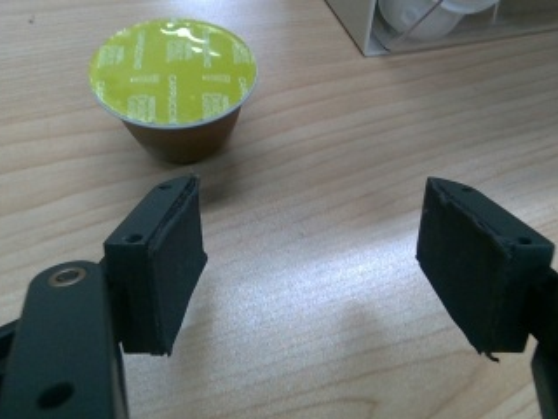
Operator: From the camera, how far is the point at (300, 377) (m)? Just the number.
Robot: 0.111
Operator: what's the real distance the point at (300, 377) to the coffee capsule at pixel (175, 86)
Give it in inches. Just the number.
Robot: 3.8
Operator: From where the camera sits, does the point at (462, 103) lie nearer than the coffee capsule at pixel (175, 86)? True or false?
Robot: False
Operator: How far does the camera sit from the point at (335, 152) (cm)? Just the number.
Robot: 15.7
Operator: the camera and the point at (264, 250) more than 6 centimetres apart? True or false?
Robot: True
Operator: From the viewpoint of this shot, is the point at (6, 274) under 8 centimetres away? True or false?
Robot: False
